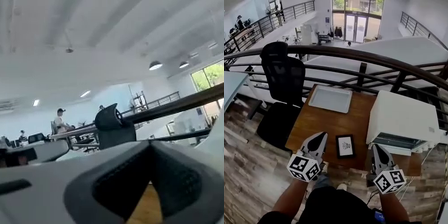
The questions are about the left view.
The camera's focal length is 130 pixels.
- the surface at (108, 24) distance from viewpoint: 3.6m
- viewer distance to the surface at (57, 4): 2.4m
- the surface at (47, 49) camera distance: 4.1m
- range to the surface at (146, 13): 3.4m
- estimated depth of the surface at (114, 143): 1.0m
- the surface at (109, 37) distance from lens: 4.3m
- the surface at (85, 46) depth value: 4.5m
